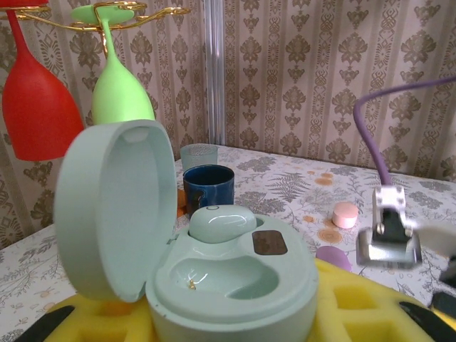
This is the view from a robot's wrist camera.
The horizontal direction the lid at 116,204 must move in the image to reach the whitish earbud is right.
compared to the whitish earbud, the mint green charging case at 121,252 is more to the left in this shot.
